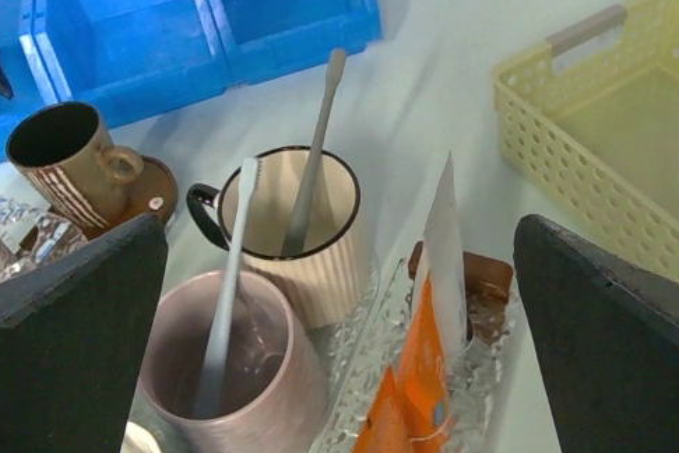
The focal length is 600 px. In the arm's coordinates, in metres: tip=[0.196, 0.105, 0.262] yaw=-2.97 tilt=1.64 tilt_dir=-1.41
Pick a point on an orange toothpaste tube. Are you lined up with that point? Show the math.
Orange toothpaste tube: at (398, 408)
Going straight down, the gripper lands at: (380, 392)
Gap right in the image ≈ 0.005 m
Gap up in the image ≈ 0.001 m
Image right, in the arm's axes = (cos(yaw), sin(yaw)) = (cos(-2.97), sin(-2.97)) = (-0.985, -0.171)
Image up, in the arm's axes = (-sin(yaw), cos(yaw)) = (0.171, -0.985)
Move = gap right × image right + gap up × image up = 0.005 × (-0.985, -0.171) + 0.001 × (0.171, -0.985) = (-0.005, -0.002) m
Target = tip + move = (0.196, 0.105) + (-0.005, -0.002) = (0.191, 0.103) m
Length of the move = √((-0.005)² + (-0.002)²) = 0.005 m
Lined up (within 0.02 m)? 0.005 < 0.02, so yes
